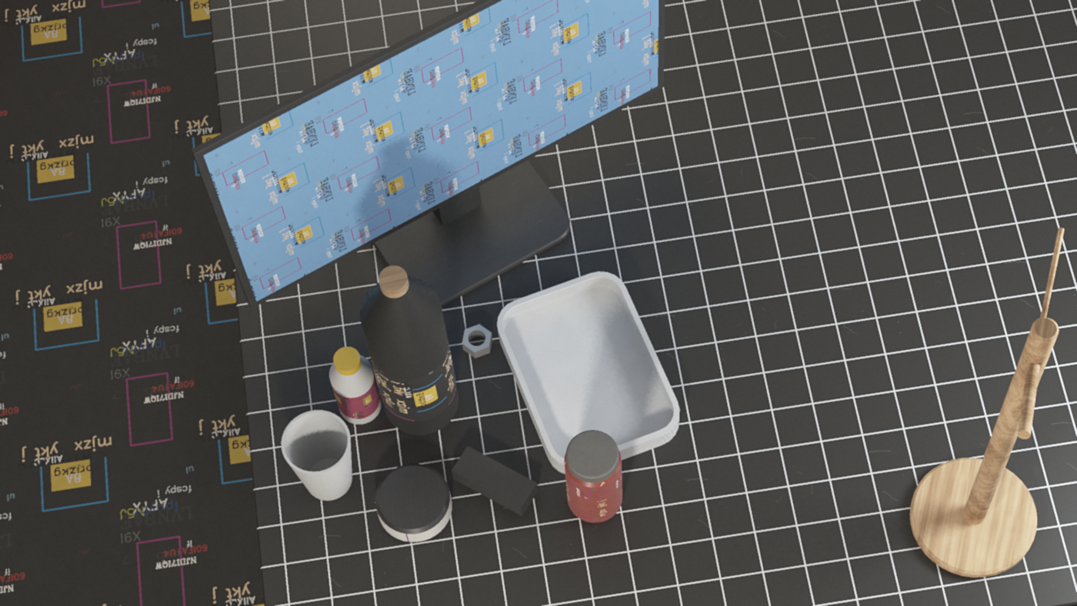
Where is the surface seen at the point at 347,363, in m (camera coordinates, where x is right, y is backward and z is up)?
(-0.213, -2.365, -0.067)

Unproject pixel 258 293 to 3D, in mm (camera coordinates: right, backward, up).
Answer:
(-322, -2441, 11)

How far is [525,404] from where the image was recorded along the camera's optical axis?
2471mm

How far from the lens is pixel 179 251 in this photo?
3560mm

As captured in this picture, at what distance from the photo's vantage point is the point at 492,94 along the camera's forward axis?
236.8 cm

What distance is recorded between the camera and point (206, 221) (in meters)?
3.584

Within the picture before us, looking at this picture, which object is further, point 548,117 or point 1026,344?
point 548,117

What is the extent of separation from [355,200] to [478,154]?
0.162m

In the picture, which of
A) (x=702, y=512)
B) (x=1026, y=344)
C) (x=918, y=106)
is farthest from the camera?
(x=918, y=106)

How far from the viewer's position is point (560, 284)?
8.223 ft

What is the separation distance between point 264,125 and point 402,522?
0.490 m

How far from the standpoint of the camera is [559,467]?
2418mm

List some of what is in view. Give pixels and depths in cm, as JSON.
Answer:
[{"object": "bottle", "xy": [410, 352], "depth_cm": 226.3}]

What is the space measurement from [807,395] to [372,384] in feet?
1.651

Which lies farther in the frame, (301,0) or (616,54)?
(301,0)

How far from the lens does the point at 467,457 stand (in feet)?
7.929

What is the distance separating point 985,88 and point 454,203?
67.9cm

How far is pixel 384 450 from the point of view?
8.049ft
